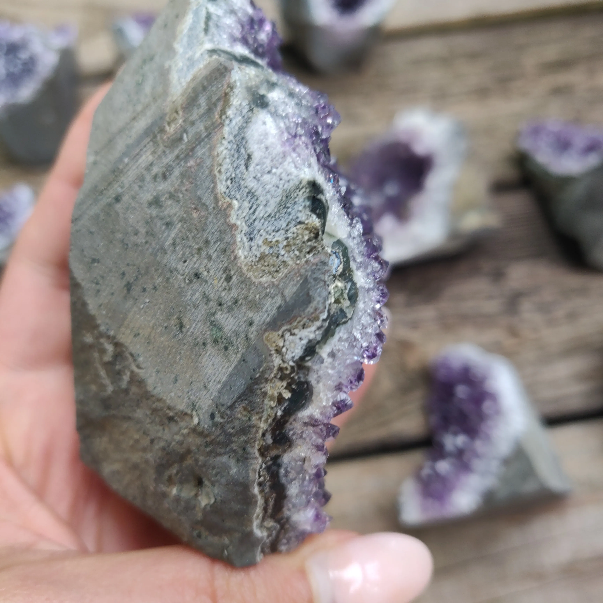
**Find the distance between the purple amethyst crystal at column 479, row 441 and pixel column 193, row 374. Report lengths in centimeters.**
Roughly 18.0 centimeters.

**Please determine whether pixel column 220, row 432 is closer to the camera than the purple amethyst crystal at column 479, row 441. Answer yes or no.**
Yes.

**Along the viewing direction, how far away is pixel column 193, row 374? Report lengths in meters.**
Roughly 0.273 meters.

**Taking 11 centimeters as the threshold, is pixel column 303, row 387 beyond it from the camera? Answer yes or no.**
Yes.

